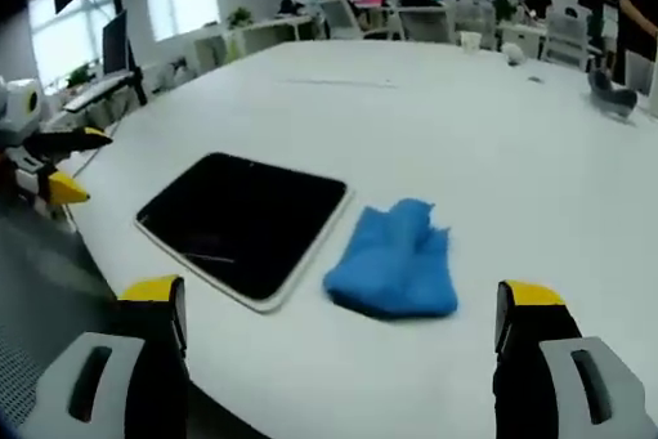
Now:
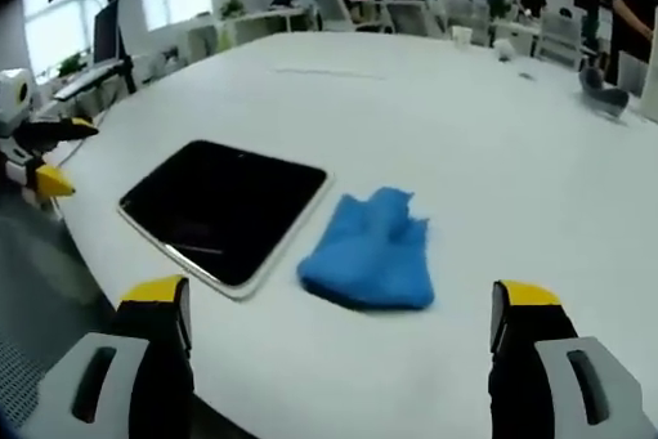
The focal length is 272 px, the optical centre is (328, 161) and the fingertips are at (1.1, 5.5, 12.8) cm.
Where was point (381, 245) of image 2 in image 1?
[405, 256]
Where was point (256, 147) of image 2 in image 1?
[274, 159]
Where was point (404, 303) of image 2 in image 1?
[429, 311]
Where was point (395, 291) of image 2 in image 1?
[421, 301]
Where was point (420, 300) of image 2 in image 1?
[444, 308]
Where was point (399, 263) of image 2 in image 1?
[424, 273]
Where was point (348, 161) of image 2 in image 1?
[363, 171]
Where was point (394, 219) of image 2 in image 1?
[417, 229]
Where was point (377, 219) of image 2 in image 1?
[400, 230]
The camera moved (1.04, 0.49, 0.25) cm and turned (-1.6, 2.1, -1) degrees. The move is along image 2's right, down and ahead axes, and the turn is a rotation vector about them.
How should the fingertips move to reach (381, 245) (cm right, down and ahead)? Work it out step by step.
In image 1: (405, 256)
Lens distortion: too large to triangulate
Depth ≈ 19.1 cm
Right of the camera ≈ 3.8 cm
Down from the camera ≈ 6.2 cm
From the fingertips = (right, down, depth) − fingertips = (3.8, 6.2, 19.1) − (1.1, 5.5, 12.8) = (2.7, 0.7, 6.3) cm
Between the fingers? no
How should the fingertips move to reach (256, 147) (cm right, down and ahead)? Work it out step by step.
In image 1: (274, 159)
Lens distortion: small
Corrected for the turn = (274, 159) rotated by (1.6, -2.1, 1) degrees = (264, 150)
Parallax in x = 264 − 256 = 8 px, too small to triangulate
Depth ≈ 35.3 cm
Right of the camera ≈ -9.6 cm
Down from the camera ≈ -1.8 cm
From the fingertips = (right, down, depth) − fingertips = (-9.6, -1.8, 35.3) − (1.1, 5.5, 12.8) = (-10.7, -7.3, 22.5) cm
Between the fingers? no
